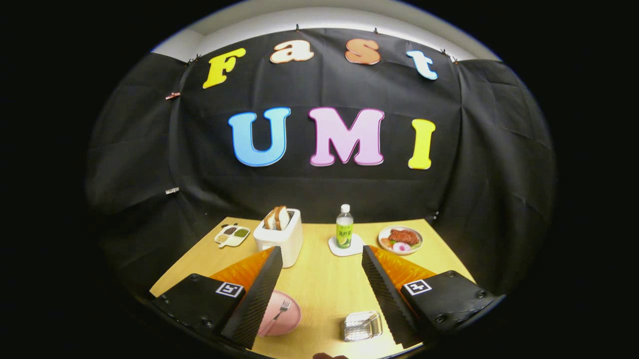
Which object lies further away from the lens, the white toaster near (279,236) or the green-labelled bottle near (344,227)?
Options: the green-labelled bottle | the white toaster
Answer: the green-labelled bottle
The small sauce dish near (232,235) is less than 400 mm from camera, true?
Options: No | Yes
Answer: No
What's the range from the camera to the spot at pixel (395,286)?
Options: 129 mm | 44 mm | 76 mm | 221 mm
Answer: 76 mm
